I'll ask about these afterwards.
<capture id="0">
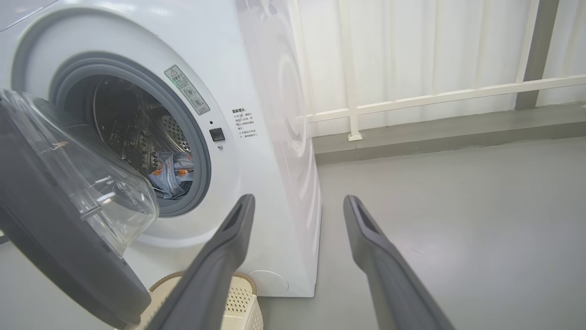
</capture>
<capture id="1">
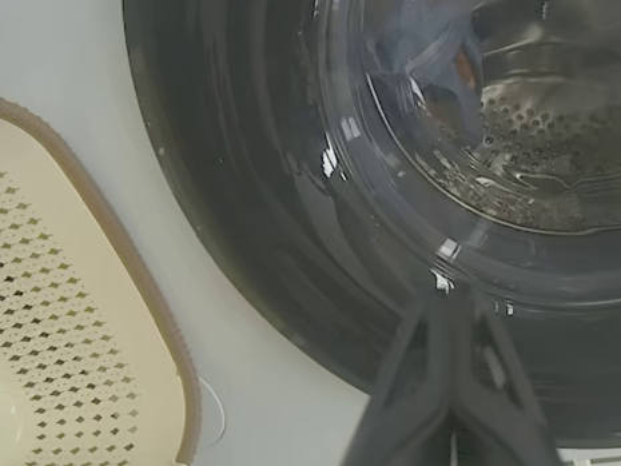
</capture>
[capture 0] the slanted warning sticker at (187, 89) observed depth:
36.2 cm.
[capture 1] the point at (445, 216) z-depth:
43.2 cm.
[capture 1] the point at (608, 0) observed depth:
33.7 cm.
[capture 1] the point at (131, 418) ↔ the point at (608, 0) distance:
46.0 cm.
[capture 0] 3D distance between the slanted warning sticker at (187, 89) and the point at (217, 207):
23.9 cm.
